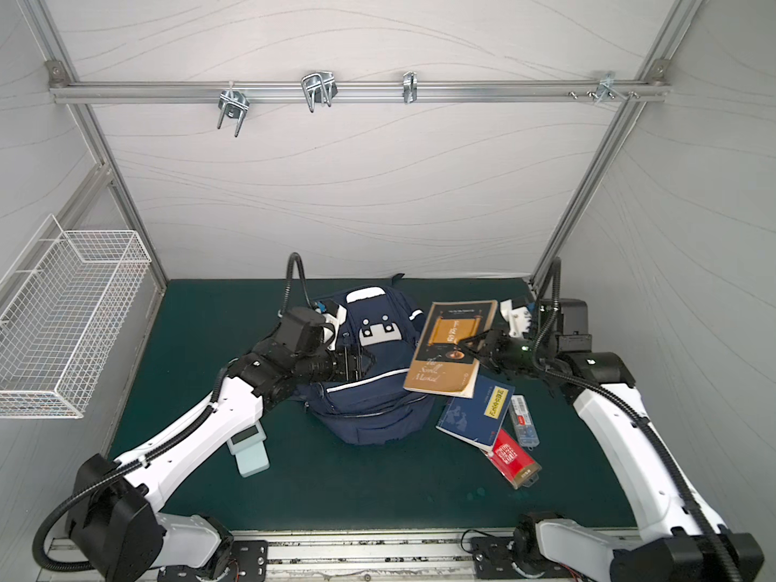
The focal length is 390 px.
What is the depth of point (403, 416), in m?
0.892
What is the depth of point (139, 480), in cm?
42.1
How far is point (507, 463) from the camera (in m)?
0.871
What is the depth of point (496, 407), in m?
0.941
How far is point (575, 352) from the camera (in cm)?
56.2
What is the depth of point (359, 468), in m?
0.876
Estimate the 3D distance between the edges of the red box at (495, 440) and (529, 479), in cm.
10.0
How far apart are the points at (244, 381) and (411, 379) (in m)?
0.387
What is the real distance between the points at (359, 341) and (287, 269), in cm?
47.9
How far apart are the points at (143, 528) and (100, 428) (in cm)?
64.9
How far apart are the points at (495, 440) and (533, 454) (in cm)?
9.3
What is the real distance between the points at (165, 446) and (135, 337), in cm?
80.6
